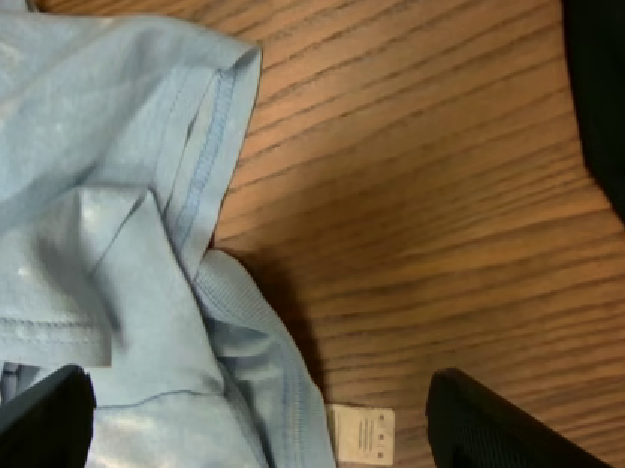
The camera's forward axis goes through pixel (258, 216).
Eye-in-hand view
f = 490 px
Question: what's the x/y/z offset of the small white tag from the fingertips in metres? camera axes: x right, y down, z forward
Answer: (0.044, 0.054, 0.111)

